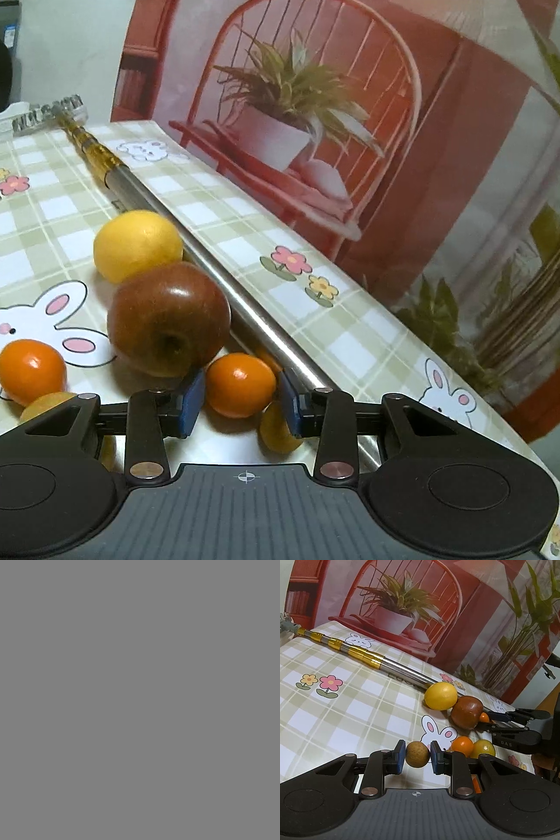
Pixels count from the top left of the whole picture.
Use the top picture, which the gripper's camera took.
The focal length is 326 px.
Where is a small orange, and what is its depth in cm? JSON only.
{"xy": [239, 390], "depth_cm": 16.2}
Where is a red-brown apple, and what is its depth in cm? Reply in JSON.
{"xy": [169, 318], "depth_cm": 14.9}
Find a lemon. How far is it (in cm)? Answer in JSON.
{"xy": [137, 245], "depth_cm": 18.4}
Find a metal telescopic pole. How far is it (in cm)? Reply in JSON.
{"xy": [244, 304], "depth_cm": 20.4}
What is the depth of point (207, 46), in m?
0.482
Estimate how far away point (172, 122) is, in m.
0.625
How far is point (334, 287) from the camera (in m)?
0.298
